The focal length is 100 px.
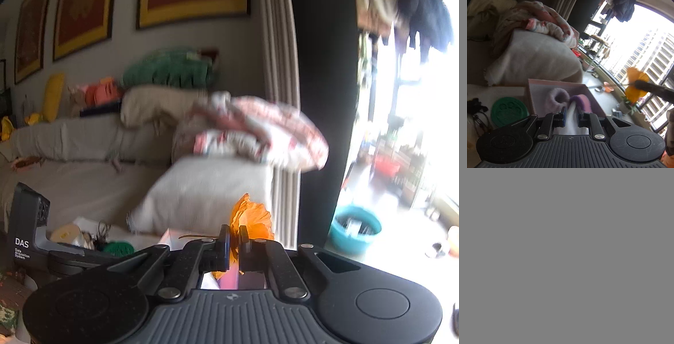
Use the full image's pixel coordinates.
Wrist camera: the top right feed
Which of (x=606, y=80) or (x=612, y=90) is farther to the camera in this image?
(x=606, y=80)

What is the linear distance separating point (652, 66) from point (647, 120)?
3.686 feet

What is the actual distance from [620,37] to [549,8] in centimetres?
217.2

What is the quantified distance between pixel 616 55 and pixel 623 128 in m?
2.400

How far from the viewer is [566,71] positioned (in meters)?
0.309

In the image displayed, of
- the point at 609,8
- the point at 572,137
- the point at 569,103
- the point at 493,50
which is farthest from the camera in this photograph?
the point at 609,8

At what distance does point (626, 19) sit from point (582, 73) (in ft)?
6.158

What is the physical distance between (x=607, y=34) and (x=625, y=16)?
0.869m

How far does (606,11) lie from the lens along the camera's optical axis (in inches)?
54.49

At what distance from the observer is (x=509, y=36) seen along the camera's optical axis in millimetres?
340

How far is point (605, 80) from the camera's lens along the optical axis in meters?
2.124

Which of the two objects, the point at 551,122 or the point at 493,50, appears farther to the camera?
the point at 493,50

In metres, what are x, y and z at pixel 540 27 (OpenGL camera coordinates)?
(-0.121, 0.231, -0.326)

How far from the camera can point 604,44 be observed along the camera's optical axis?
178.4 centimetres

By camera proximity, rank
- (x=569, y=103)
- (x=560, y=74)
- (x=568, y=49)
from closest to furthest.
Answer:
(x=569, y=103)
(x=560, y=74)
(x=568, y=49)

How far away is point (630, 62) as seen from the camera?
1.885 m

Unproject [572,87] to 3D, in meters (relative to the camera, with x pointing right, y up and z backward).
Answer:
(0.003, -0.006, -0.310)

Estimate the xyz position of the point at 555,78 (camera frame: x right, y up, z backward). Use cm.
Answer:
(-4.8, 2.2, -30.2)

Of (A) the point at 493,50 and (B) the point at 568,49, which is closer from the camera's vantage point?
(B) the point at 568,49

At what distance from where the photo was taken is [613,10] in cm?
120.5

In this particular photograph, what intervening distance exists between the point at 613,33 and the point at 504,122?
259.9 centimetres

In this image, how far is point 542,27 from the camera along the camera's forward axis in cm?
33.2

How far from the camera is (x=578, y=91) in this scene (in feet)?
1.106
